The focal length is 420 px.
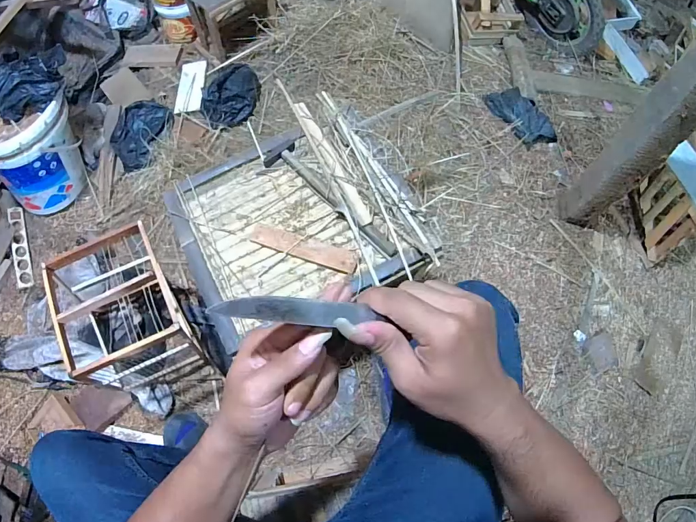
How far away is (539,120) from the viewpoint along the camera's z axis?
3.819ft

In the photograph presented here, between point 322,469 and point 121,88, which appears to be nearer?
point 322,469

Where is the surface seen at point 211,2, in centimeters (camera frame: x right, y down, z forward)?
(-38.5, -78.8, 105.6)

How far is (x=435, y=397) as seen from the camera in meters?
0.283

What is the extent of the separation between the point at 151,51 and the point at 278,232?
1100 millimetres

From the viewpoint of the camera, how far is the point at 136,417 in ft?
2.897

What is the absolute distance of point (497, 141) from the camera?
118.2 cm

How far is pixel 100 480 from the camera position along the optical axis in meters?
0.413

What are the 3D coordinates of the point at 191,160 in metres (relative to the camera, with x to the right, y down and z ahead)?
(-0.439, -0.287, 1.116)

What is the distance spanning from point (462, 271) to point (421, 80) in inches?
25.74

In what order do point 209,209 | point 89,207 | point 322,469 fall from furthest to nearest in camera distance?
point 89,207, point 322,469, point 209,209

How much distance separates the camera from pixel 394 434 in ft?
1.653

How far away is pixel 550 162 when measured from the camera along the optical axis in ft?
3.771

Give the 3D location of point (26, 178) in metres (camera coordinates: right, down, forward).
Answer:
(-0.851, -0.213, 0.869)

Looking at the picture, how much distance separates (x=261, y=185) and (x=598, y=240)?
93.2 centimetres

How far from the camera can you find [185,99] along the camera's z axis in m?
1.197

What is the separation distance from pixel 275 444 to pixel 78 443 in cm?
34.0

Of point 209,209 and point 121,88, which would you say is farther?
point 121,88

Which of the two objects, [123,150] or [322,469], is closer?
[322,469]

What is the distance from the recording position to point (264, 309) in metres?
0.266

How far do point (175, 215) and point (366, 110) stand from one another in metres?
0.734

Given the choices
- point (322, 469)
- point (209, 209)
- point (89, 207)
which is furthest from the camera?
point (89, 207)

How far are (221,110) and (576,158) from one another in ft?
3.619
